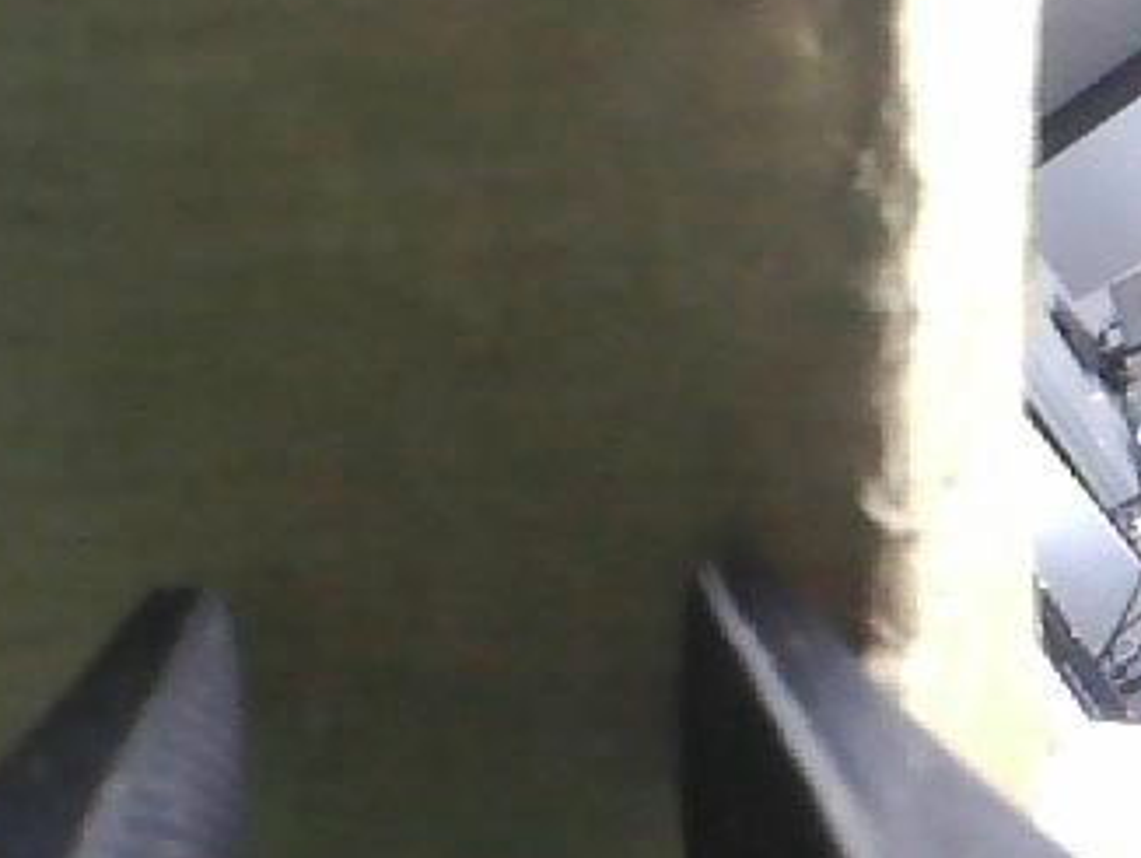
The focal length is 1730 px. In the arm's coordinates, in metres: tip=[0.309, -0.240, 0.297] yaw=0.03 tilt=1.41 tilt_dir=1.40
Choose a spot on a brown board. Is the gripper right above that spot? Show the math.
Brown board: pixel (180, 22)
Spot straight below the gripper: (463, 704)
Offset right in the image ≈ -0.044 m
Offset up in the image ≈ 0.020 m
Image right, in the arm's axes = (cos(yaw), sin(yaw)) = (cos(0.03), sin(0.03)) = (1.000, 0.030)
Image up, in the arm's axes = (-sin(yaw), cos(yaw)) = (-0.030, 1.000)
Move = offset right × image right + offset up × image up = -0.044 × (1.000, 0.030) + 0.020 × (-0.030, 1.000) = (-0.045, 0.019) m
Goal = tip + move = (0.309, -0.240) + (-0.045, 0.019) = (0.264, -0.221) m
Distance to move = √((-0.045)² + 0.019²) = 0.049 m
Lined up (within 0.02 m)? 0.049 ≥ 0.02, so no
